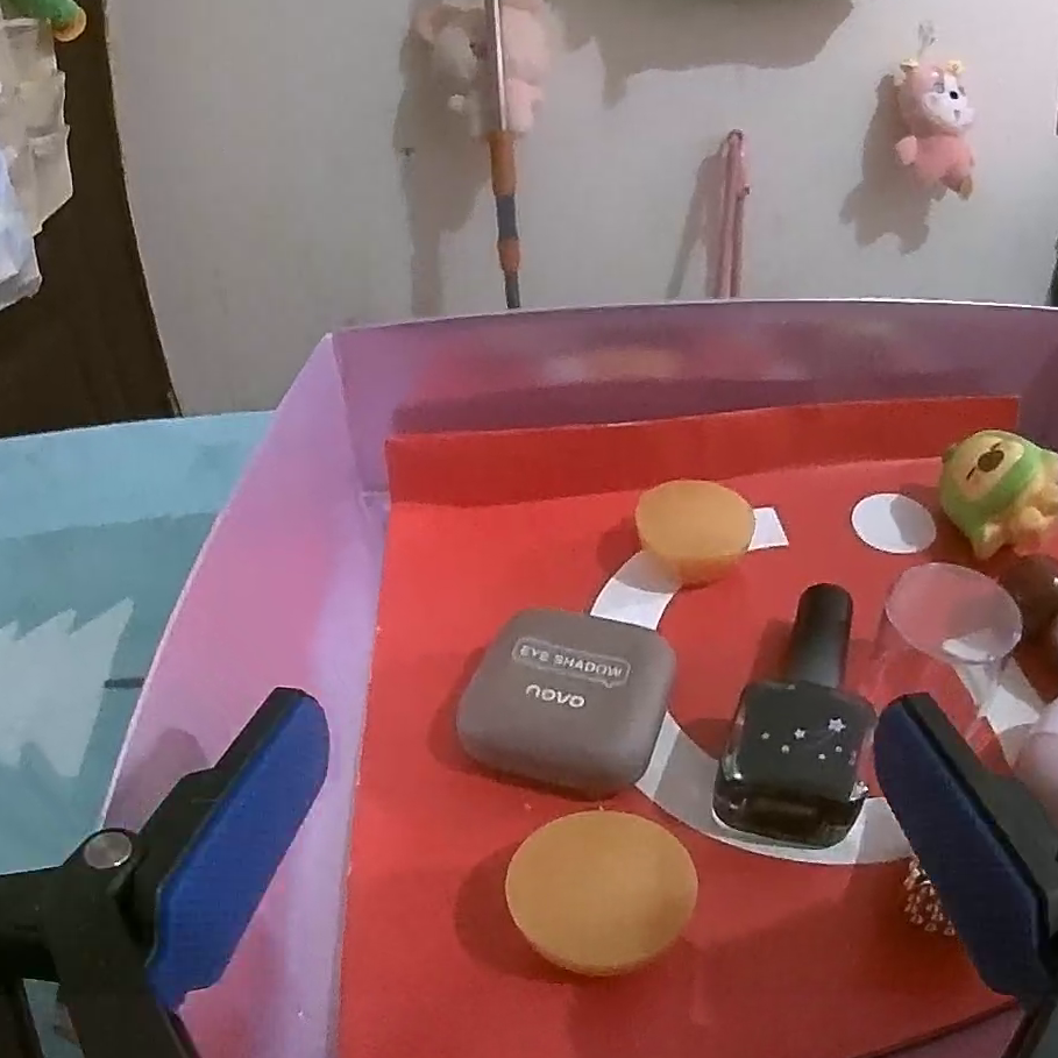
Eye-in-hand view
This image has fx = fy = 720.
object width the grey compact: 0.047 m
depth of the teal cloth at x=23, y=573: 0.225 m
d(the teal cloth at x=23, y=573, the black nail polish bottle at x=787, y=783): 0.289 m
